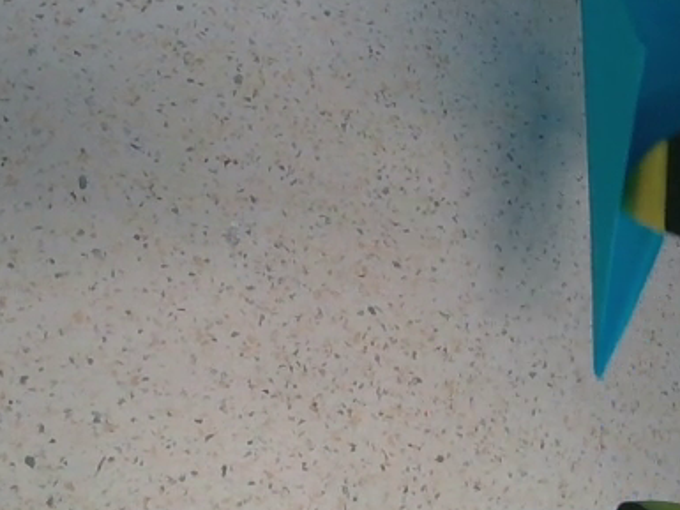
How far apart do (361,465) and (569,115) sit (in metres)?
0.23

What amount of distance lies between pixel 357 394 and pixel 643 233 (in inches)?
5.42

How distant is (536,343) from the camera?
35.8cm

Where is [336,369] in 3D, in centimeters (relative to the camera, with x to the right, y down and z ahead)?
(-0.2, 5.0, 29.7)

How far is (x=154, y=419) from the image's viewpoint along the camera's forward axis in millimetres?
253

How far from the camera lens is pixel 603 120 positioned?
0.30m

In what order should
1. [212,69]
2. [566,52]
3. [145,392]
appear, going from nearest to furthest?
[145,392]
[212,69]
[566,52]

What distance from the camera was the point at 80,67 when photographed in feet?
0.88

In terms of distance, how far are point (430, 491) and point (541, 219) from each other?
0.514 feet

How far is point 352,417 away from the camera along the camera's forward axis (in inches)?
11.66

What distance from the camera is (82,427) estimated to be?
0.24 metres

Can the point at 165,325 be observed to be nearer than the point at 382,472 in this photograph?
Yes

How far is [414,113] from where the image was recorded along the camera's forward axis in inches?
13.73

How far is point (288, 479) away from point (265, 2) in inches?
8.34

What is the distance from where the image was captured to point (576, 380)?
0.37 metres

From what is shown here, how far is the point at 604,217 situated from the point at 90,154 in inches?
8.34

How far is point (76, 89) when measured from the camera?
26.4cm

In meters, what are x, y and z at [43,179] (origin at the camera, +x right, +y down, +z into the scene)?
(-0.112, -0.029, 0.251)

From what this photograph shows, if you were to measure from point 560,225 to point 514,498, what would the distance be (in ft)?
0.48

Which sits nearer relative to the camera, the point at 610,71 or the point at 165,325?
the point at 165,325

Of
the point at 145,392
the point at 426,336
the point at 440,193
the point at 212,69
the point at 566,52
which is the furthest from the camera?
the point at 566,52

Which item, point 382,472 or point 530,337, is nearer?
point 382,472

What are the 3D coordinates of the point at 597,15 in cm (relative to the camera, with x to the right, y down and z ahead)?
(11.0, -10.3, 31.3)
